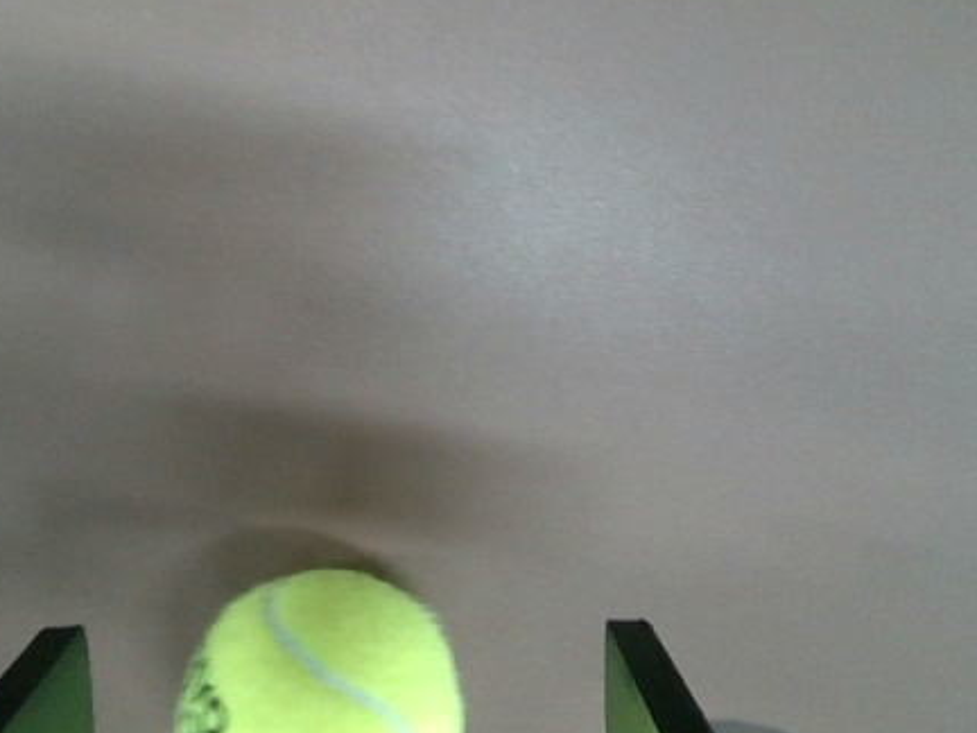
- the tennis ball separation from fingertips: 38 mm
